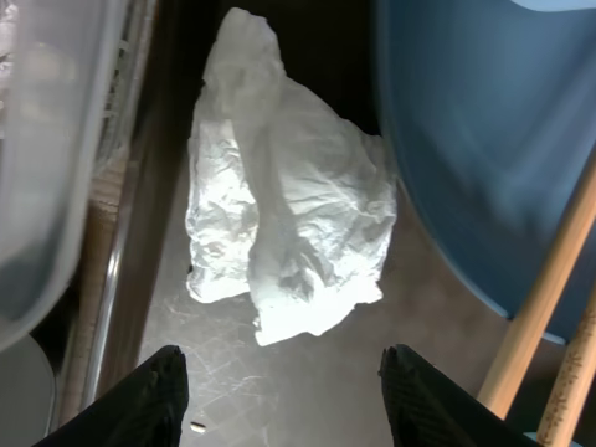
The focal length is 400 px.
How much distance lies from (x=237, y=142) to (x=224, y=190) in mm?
18

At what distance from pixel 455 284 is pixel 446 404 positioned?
115 mm

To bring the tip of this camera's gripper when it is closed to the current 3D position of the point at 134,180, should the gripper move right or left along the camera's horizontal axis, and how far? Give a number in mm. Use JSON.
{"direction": "left", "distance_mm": 46}

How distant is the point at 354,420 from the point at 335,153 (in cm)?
12.7

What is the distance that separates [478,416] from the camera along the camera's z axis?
6.2 centimetres

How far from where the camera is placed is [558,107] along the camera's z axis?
15.4cm

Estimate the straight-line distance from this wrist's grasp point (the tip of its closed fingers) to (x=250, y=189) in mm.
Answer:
53

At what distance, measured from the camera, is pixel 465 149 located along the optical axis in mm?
152

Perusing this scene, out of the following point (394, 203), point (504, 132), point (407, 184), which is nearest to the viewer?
point (407, 184)

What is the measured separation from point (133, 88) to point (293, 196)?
55 millimetres

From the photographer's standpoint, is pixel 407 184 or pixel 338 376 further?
pixel 338 376

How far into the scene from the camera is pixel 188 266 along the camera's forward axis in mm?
149

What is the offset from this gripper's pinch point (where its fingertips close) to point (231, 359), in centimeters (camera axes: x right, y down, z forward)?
(-2.2, 2.1, 6.8)

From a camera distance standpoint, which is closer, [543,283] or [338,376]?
[543,283]

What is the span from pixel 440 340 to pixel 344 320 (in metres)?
0.046

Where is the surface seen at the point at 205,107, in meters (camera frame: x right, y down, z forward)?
(-0.027, -0.034, 0.116)

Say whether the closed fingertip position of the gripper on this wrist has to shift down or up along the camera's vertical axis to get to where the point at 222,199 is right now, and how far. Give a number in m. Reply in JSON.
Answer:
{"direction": "up", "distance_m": 0.042}

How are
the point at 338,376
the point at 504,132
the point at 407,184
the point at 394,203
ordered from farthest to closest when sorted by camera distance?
the point at 338,376 → the point at 504,132 → the point at 394,203 → the point at 407,184

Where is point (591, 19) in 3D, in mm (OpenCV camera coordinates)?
(103, -72, 145)

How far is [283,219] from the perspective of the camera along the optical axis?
0.118 metres

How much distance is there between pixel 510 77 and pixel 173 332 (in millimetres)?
157

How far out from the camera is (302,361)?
169mm

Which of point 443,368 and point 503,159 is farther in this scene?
point 443,368

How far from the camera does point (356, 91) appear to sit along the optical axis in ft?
0.467

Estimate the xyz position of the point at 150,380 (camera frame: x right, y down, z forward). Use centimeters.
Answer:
(-2.7, 2.9, 7.3)

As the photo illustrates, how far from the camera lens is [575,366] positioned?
0.391 feet

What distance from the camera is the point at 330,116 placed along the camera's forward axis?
12.2cm
